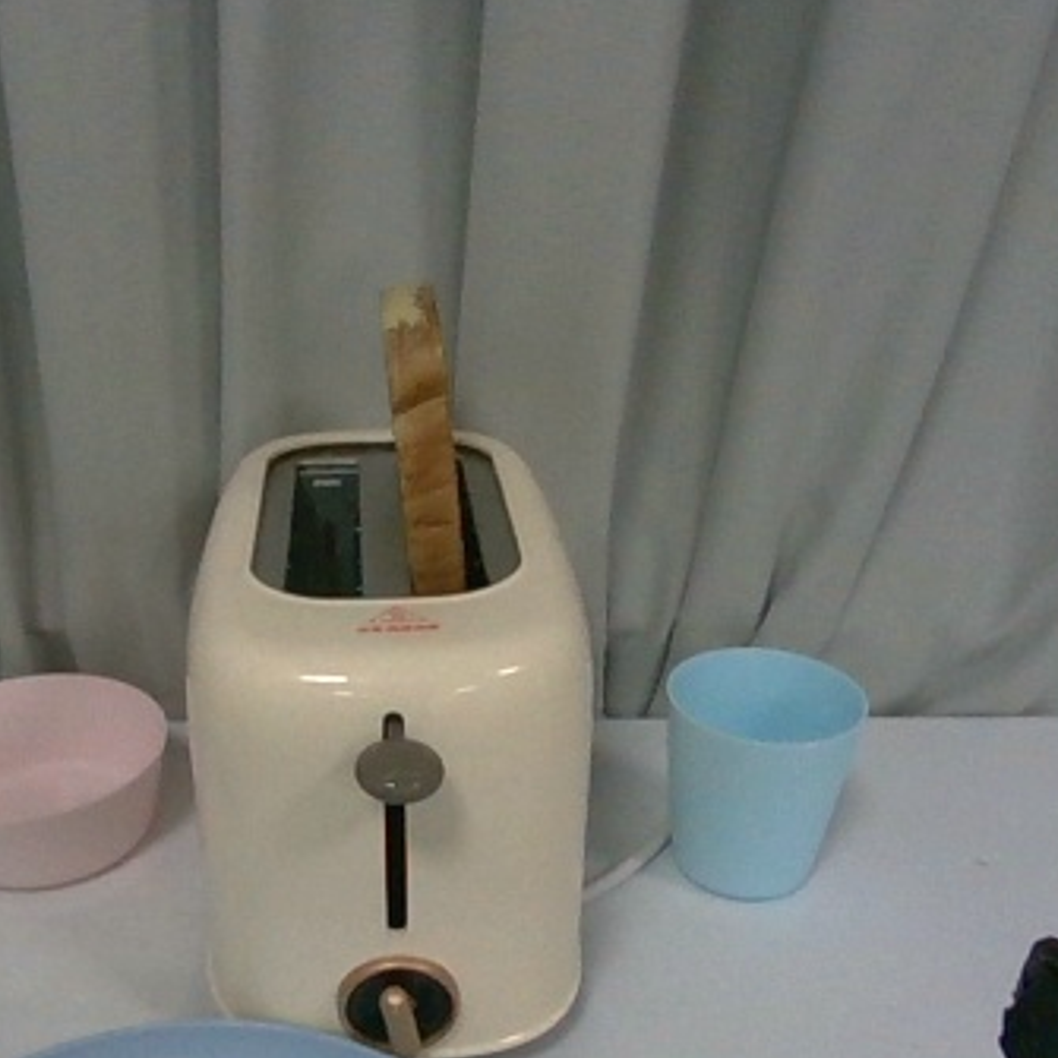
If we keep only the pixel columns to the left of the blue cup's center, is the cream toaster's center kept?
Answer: Yes
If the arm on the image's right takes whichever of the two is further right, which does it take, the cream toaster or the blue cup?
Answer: The blue cup
